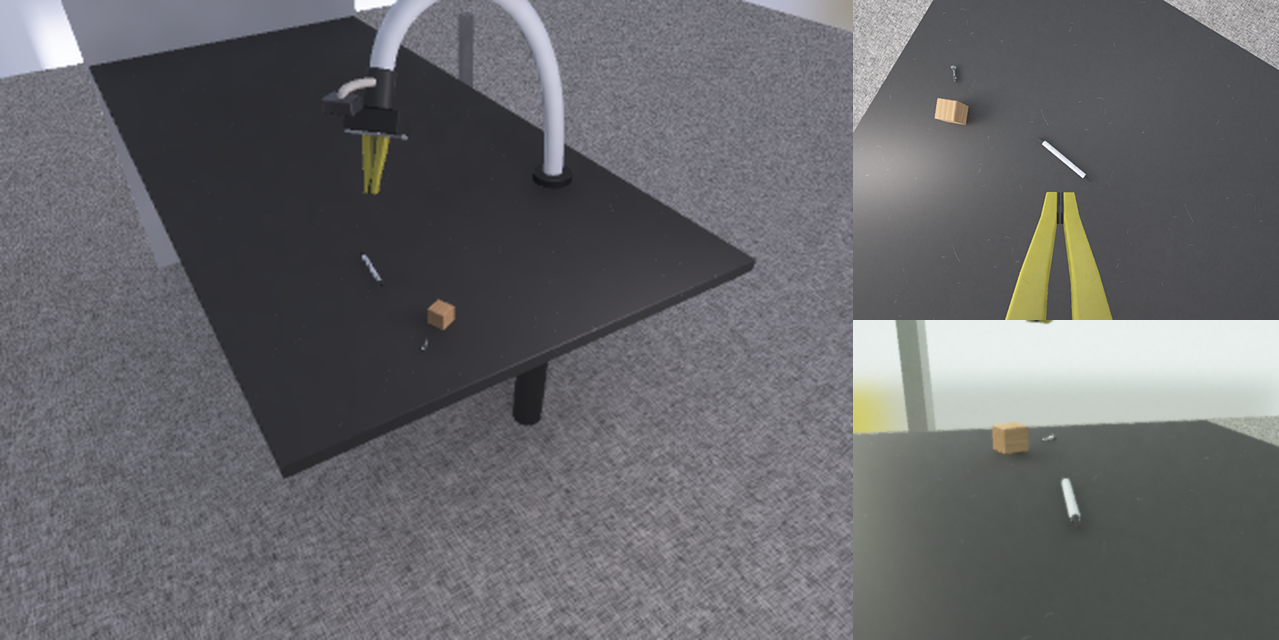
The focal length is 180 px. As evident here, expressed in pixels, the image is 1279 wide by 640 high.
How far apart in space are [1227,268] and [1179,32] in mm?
395

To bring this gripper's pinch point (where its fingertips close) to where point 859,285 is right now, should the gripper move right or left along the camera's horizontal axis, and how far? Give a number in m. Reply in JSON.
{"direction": "left", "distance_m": 0.377}

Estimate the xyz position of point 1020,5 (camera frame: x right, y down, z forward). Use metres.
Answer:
(-0.079, -0.266, 0.315)

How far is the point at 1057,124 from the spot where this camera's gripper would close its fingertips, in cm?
17.6

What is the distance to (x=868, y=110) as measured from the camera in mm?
334

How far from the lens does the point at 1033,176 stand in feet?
1.04

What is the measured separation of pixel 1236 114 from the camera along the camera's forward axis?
0.29m

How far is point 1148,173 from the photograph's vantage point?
305mm

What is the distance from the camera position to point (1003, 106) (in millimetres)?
319

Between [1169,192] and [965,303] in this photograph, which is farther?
[965,303]

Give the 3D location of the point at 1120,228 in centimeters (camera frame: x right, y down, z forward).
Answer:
(9.3, 11.5, 30.8)

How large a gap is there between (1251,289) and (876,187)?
26.38 inches

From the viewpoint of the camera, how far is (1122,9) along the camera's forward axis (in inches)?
12.00

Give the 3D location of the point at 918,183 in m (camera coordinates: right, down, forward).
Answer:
(-0.266, 0.043, 0.329)

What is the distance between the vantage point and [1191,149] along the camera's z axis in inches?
11.81

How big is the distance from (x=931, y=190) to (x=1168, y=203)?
0.41 meters

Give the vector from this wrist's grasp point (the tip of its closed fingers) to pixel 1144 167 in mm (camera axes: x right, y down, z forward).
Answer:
(136, -21, 141)

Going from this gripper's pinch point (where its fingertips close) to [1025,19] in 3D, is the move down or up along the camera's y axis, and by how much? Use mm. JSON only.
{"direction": "up", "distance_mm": 277}

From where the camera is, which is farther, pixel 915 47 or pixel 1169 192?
pixel 915 47

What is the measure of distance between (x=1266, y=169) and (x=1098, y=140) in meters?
0.27

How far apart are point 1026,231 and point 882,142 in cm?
31.1

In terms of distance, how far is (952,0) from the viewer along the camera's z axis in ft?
1.06

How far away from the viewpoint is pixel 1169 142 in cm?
30.2

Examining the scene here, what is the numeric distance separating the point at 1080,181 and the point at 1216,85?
0.27 metres

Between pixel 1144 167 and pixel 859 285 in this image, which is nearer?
pixel 1144 167
